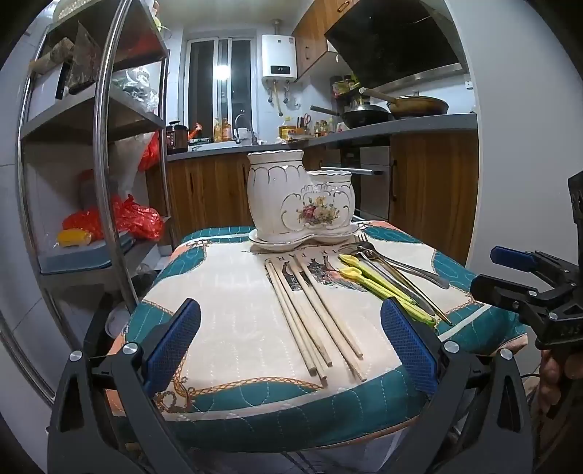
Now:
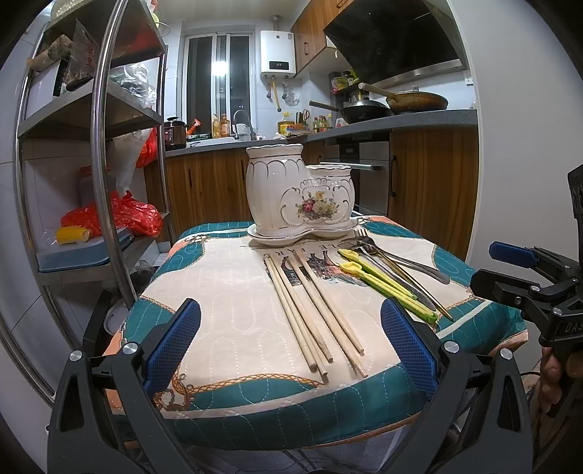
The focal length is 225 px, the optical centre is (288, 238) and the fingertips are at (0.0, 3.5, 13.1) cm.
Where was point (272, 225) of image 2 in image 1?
[272, 230]
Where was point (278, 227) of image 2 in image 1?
[279, 232]
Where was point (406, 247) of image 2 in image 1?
[406, 252]
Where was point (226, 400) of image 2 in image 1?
[227, 402]
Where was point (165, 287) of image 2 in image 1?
[166, 291]
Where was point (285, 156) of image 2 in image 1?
[286, 162]
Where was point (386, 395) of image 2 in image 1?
[384, 398]
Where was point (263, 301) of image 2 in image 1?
[264, 306]
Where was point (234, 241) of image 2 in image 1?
[235, 246]
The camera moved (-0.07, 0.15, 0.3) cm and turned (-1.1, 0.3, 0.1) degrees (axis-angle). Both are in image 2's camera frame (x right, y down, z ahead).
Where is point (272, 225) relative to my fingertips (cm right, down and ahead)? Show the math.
Match in image 1: (272, 230)
Lens distortion: small
Corrected for the turn = (272, 230) rotated by (1.1, -0.3, -0.1) degrees = (271, 226)
Shift in x = 271 − 272 = -1 px, too small to triangulate
Estimated depth ≈ 32.6 cm
Right of the camera = (x − centre x) × depth / focal length = (272 − 288) × 32.6 / 225 = -2.3 cm
Down from the camera = (y − centre y) × depth / focal length = (225 − 238) × 32.6 / 225 = -1.9 cm
From the fingertips = (right, down, depth) − fingertips = (-2.3, -1.9, 32.6) − (0.0, 3.5, 13.1) = (-2.3, -5.4, 19.5) cm
Between the fingers? no
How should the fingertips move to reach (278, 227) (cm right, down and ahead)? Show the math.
Match in image 1: (279, 232)
Lens distortion: small
Corrected for the turn = (279, 232) rotated by (1.1, -0.3, -0.1) degrees = (278, 228)
Shift in y = 228 − 227 = 1 px, too small to triangulate
Estimated depth ≈ 32.7 cm
Right of the camera = (x − centre x) × depth / focal length = (278 − 288) × 32.7 / 225 = -1.5 cm
Down from the camera = (y − centre y) × depth / focal length = (227 − 238) × 32.7 / 225 = -1.6 cm
From the fingertips = (right, down, depth) − fingertips = (-1.5, -1.6, 32.7) − (0.0, 3.5, 13.1) = (-1.5, -5.1, 19.6) cm
Between the fingers? no
